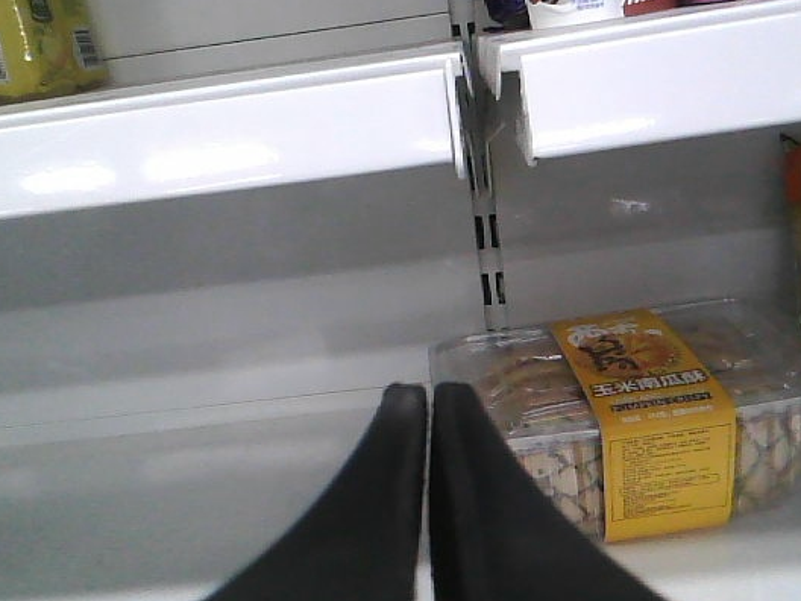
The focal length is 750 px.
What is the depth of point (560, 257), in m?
0.619
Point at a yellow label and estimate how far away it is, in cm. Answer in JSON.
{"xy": [627, 412], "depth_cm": 43.3}
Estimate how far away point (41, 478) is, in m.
0.642
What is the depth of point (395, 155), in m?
0.259
